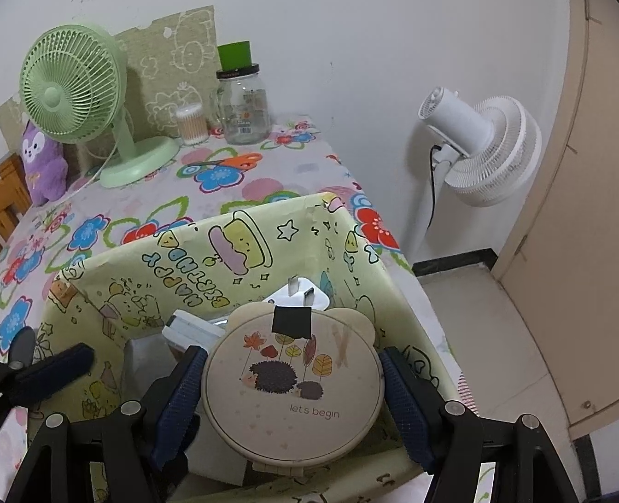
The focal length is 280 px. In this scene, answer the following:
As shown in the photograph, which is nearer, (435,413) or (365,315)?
(435,413)

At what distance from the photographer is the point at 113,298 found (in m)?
0.158

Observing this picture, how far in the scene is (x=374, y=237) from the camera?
28.7cm

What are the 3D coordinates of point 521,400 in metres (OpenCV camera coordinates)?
(0.834, 0.540, 0.750)

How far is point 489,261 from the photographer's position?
3.851ft

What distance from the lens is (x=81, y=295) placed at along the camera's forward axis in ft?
0.469

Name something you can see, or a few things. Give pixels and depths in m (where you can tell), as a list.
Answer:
- round cream compact mirror [294, 387]
- white floor fan [479, 145]: 0.494 m
- open yellow-green patterned box [184, 265]: 0.165 m
- white plug [302, 295]: 0.162 m

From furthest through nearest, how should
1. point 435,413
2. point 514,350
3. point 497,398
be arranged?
point 514,350
point 497,398
point 435,413

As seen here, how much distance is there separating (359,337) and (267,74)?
0.572 m

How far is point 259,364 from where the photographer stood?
4.18 inches

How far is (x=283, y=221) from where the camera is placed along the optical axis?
17.1cm

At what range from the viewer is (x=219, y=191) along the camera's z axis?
1.182ft

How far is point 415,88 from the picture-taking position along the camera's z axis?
0.577 meters

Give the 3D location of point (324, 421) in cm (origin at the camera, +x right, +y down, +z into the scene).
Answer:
(0.6, 6.0, 8.8)

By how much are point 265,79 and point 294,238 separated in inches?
19.36

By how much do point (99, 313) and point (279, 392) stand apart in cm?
15.3

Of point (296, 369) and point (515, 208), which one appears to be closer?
point (296, 369)

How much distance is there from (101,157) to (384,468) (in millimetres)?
720
